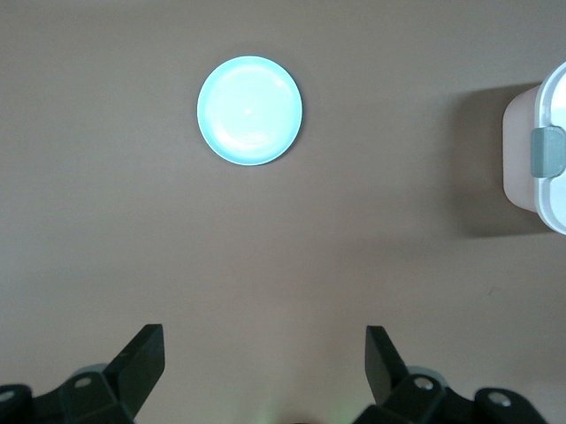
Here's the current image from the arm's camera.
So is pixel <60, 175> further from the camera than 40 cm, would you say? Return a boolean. True
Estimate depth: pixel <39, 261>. Around 68.9 cm.
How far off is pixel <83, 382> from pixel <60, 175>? Around 68.1 cm.
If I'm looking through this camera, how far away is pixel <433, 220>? Around 61.8 cm.
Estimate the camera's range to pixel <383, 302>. Around 64.9 cm.
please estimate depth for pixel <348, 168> Around 61.5 cm.
